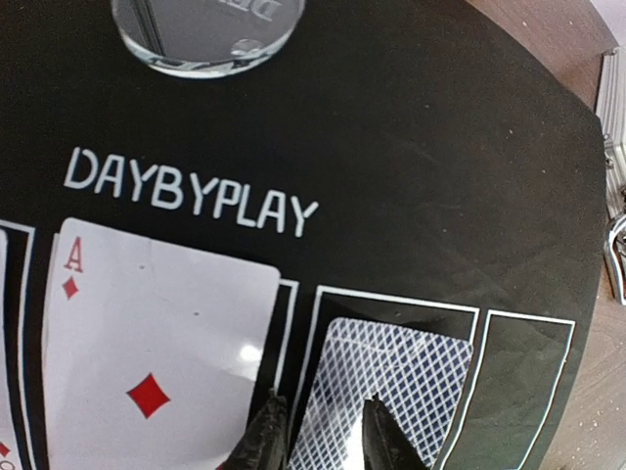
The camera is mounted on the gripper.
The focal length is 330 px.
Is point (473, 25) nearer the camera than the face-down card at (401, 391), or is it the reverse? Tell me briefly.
The nearer one is the face-down card at (401, 391).
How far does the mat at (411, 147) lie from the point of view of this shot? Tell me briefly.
Looks like 10.7 centimeters.
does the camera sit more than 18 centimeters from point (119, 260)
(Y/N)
N
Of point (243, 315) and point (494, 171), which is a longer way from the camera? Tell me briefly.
Point (494, 171) is more distant.
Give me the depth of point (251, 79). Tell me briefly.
About 8.7 centimeters.
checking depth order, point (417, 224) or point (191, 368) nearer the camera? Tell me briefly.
Point (191, 368) is in front.
